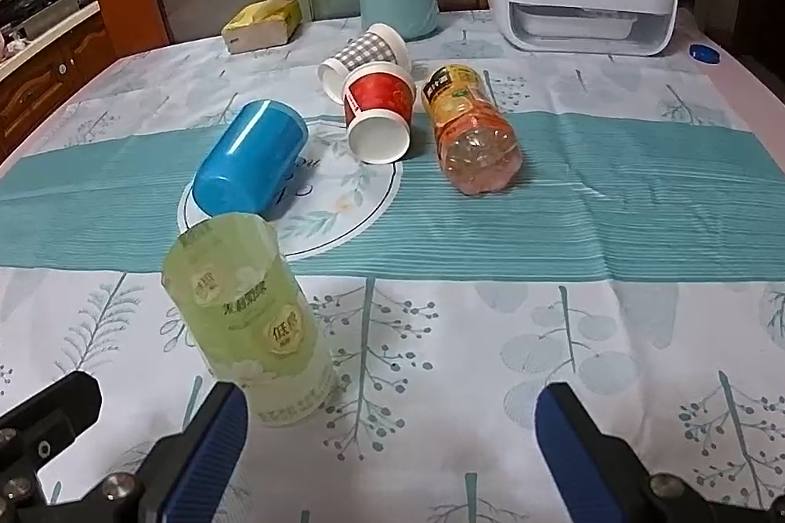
What would you say the width of the red paper cup seen at (378, 95) is? Report lengths in mm. Roughly is fine. Just the number. -> 57
Which is the closer of the two, the red paper cup seen at (378, 95) or the green cup seen at (243, 307)? -> green cup
